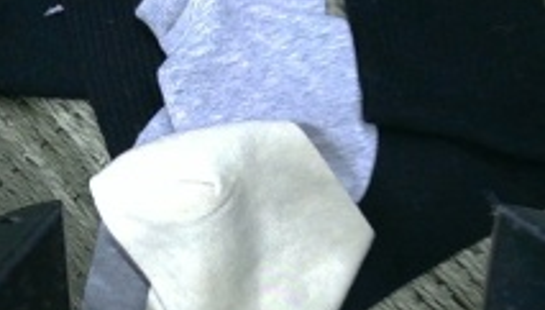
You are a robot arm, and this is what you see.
<question>What's the distance to the spot at <93, 283> from the camera position?
A) 8.2 centimeters
B) 31.5 centimeters
C) 20.1 centimeters
D) 12.8 centimeters</question>
<answer>C)</answer>
<question>If I'm looking through this camera, how far away is the grey sock located at <252, 34>?
A) 10.3 centimeters
B) 21.0 centimeters</question>
<answer>B)</answer>
<question>Is the cream sock located at <239, 265> nearer to the camera than the black sock located at <456, 57>, or the other way round?
A) the black sock
B) the cream sock</question>
<answer>B)</answer>
<question>i need the depth for the spot at <162, 275>
A) 13.0 centimeters
B) 18.4 centimeters</question>
<answer>B)</answer>
<question>Guess how far the spot at <213, 288> is from the lens.
A) 35.8 centimeters
B) 69.2 centimeters
C) 18.5 centimeters
D) 133.7 centimeters</question>
<answer>C)</answer>
<question>Tell me how far into the scene the spot at <11, 178> sits, measured from the camera.
A) 11.4 centimeters
B) 22.8 centimeters</question>
<answer>B)</answer>
